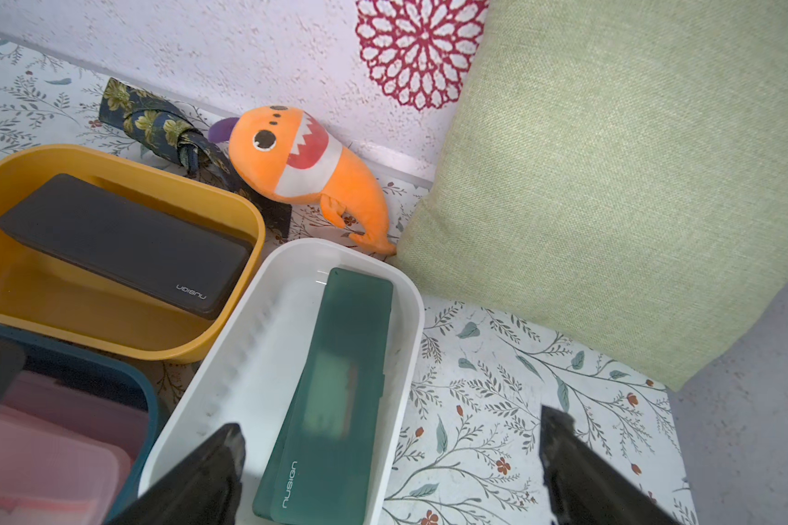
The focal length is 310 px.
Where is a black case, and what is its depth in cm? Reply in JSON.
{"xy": [118, 246], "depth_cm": 27.8}
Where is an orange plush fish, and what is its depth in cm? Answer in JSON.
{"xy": [299, 156], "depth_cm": 34.4}
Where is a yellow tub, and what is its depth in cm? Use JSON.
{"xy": [99, 327], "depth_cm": 29.1}
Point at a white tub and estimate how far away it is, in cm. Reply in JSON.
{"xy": [253, 360], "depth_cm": 30.7}
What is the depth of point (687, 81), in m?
0.23
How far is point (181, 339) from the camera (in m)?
0.30
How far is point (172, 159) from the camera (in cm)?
38.7
